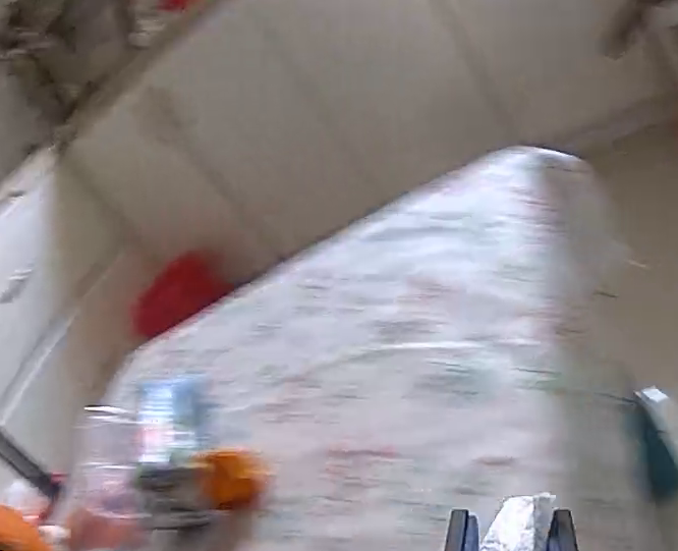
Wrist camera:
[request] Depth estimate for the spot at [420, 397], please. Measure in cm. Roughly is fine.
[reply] Approx. 31 cm
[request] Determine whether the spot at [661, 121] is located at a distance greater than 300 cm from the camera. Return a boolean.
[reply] False
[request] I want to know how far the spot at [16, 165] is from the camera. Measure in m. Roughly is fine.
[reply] Approx. 2.02 m
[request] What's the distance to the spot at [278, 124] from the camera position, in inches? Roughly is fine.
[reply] Approx. 58 in
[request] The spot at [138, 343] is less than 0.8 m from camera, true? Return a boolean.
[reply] False
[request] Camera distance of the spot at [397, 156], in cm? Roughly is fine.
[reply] Approx. 144 cm
